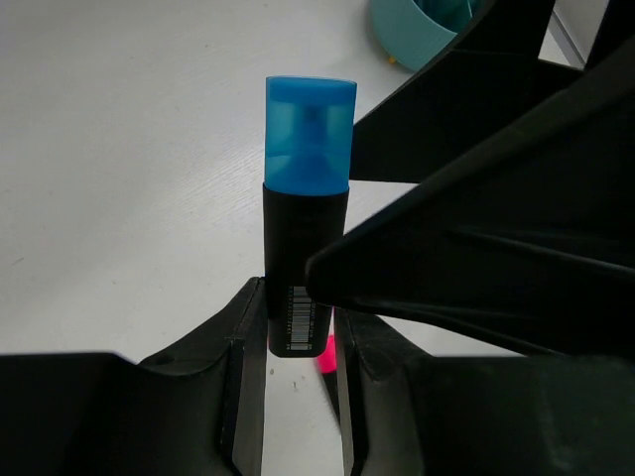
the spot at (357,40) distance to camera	459 millimetres
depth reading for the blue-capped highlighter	117 millimetres
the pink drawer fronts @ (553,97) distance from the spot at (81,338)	Can't see any pink drawer fronts
